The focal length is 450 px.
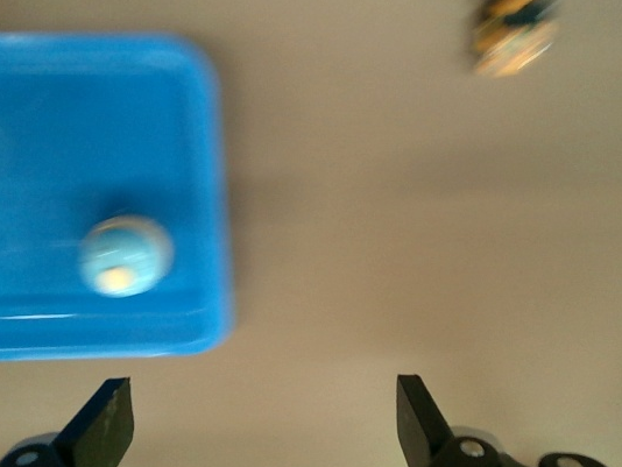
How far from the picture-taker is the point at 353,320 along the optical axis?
0.432m

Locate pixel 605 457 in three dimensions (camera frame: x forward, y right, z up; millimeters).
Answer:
(571, 360, -274)

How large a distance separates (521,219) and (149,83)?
1.059ft

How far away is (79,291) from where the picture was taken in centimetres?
38.8

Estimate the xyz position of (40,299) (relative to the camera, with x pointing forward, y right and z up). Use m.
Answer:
(0.388, -0.239, -0.059)

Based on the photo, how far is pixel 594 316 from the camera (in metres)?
0.458

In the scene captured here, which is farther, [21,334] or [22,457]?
[21,334]

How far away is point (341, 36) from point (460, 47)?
8.6 centimetres

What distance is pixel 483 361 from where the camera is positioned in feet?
1.555

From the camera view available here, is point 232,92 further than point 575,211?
No

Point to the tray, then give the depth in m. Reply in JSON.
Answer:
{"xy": [34, 114], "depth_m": 0.313}

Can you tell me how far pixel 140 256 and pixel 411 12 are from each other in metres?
0.267

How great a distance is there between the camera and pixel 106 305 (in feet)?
1.306

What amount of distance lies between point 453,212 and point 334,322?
0.487 ft

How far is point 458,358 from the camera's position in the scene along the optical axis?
469 millimetres

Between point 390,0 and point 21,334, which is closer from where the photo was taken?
point 390,0

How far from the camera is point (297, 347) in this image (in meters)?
0.442

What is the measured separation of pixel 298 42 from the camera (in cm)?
31.0
